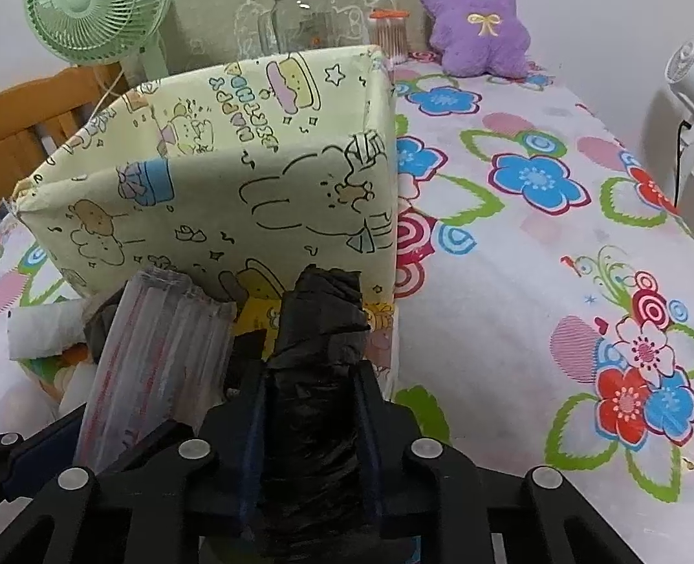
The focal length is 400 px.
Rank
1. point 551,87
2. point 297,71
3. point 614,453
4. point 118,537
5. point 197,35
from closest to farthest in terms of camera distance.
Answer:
point 118,537, point 614,453, point 297,71, point 551,87, point 197,35

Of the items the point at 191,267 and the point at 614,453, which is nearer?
the point at 614,453

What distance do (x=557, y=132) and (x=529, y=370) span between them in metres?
0.272

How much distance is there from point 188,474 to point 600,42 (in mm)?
788

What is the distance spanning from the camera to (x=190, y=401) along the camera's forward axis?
128 millimetres

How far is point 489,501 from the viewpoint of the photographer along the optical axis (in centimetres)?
6.9

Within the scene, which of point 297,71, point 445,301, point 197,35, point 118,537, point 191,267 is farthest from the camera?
point 197,35

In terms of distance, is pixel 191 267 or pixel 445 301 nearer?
pixel 191 267

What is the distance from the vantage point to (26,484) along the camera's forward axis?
8.2cm

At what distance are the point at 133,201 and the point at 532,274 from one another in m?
0.210

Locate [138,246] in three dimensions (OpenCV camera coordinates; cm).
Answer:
(-10.2, -1.7, 17.5)

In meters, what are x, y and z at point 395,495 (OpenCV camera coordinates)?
(0.010, 0.042, 0.071)

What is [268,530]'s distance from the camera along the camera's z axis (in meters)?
0.101

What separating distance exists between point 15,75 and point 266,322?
92.2 centimetres

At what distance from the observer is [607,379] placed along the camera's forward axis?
0.160 m

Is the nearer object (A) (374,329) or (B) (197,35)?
(A) (374,329)

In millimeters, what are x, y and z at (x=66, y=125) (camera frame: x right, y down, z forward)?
(-586, -334, 643)

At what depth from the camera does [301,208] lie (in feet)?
0.502

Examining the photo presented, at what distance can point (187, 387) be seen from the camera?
0.129m

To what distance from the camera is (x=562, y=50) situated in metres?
0.524

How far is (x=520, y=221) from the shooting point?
0.801 feet

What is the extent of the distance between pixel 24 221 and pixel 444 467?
22.0 cm

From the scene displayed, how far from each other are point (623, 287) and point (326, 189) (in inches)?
7.22
